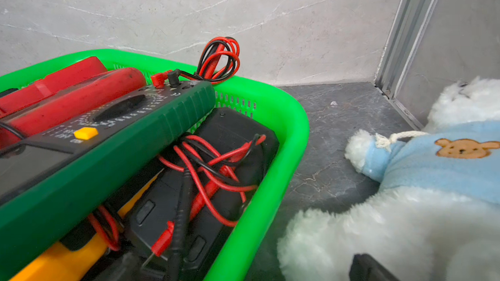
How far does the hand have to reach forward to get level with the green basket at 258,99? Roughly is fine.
16 cm
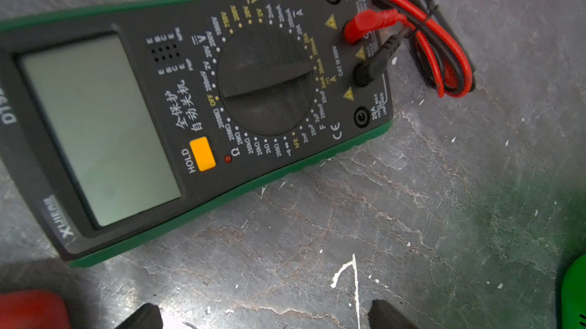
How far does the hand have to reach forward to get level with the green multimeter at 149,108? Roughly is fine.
3 cm
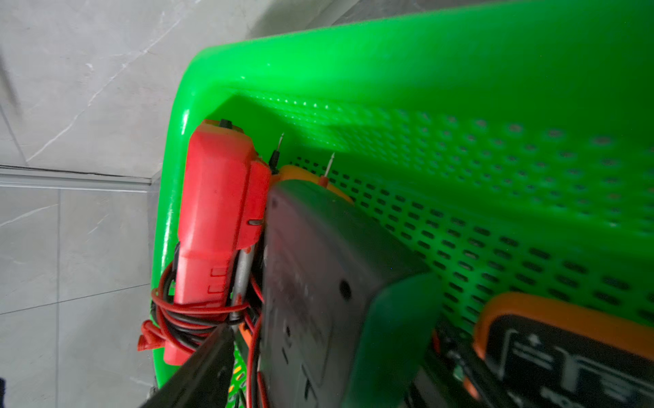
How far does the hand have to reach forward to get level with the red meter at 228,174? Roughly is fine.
7 cm
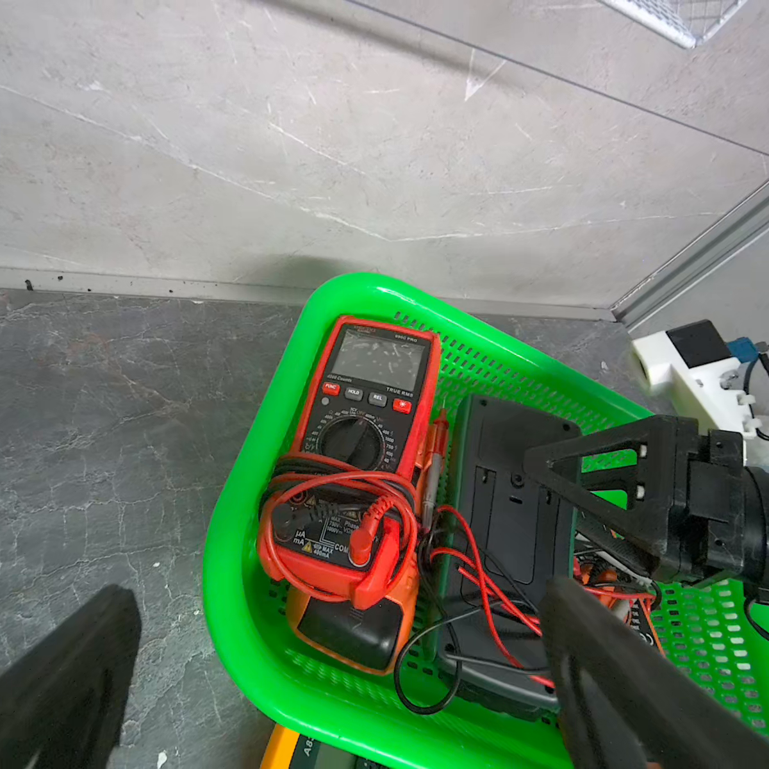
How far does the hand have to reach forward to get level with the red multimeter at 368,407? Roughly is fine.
17 cm
